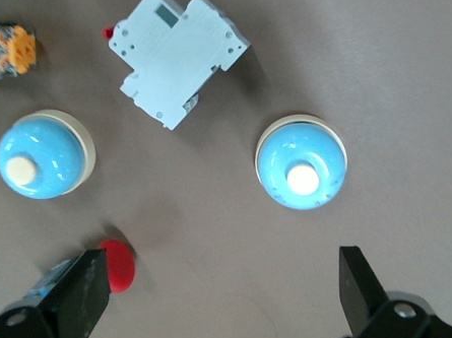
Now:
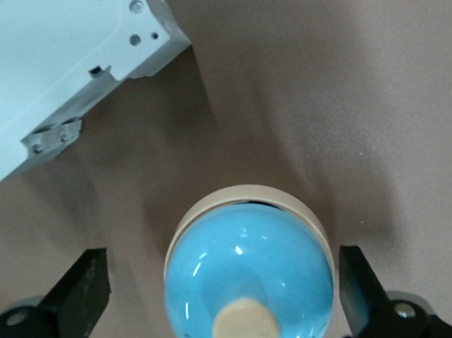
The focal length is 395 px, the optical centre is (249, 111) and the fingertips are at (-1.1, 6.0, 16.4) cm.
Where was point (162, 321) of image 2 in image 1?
[258, 193]
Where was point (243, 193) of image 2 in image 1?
[291, 118]
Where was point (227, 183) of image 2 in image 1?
[281, 115]
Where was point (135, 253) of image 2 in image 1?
[237, 161]
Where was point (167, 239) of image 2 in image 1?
[253, 150]
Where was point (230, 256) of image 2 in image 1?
[290, 148]
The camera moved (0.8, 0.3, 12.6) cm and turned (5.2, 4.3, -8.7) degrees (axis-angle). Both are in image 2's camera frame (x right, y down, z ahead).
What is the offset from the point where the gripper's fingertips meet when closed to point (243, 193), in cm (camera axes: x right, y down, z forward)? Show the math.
Same point in image 1: (291, 118)
Lens distortion: small
Without the rotation = (291, 118) rotated by (-5.2, -4.3, 8.7) degrees = (257, 158)
Parallax in y = 158 − 193 = -35 px
Pixels from centre = 158 − 111 = 47 px
Depth = (focal length × move down − pixels from centre × move ahead) ÷ parallax = (395 × 0.3 − 47 × 12.6) ÷ (-35) = (118.5 − 592.2) ÷ (-35) = -473.7 ÷ (-35) = 13.5 cm
Right of the camera = (x − centre x) × depth ÷ focal length = (243 − 249) × 13.5 ÷ 395 = -0.2 cm
Down from the camera = (y − centre y) × depth ÷ focal length = (193 − 111) × 13.5 ÷ 395 = 2.8 cm
Offset = (right, down, depth) − fingertips = (-0.2, 2.8, 13.5) − (-1.1, 6.0, 16.4) = (0.9, -3.2, -2.9) cm
Between the fingers? no
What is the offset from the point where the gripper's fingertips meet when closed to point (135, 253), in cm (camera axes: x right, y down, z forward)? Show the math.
Same point in image 1: (237, 161)
Lens distortion: small
Without the rotation = (237, 161) rotated by (-5.2, -4.3, 8.7) degrees = (197, 193)
Parallax in x = 197 − 135 = 62 px
Pixels from centre = 197 − 249 = -52 px
Depth = (focal length × move right − pixels from centre × move ahead) ÷ parallax = (395 × 0.8 − (-52) × 12.6) ÷ 62 = (316 − (-655.2)) ÷ 62 = 971.2 ÷ 62 = 15.7 cm
Right of the camera = (x − centre x) × depth ÷ focal length = (135 − 249) × 15.7 ÷ 395 = -4.5 cm
Down from the camera = (y − centre y) × depth ÷ focal length = (253 − 111) × 15.7 ÷ 395 = 5.6 cm
Offset = (right, down, depth) − fingertips = (-4.5, 5.6, 15.7) − (-1.1, 6.0, 16.4) = (-3.4, -0.4, -0.7) cm
Between the fingers? maybe
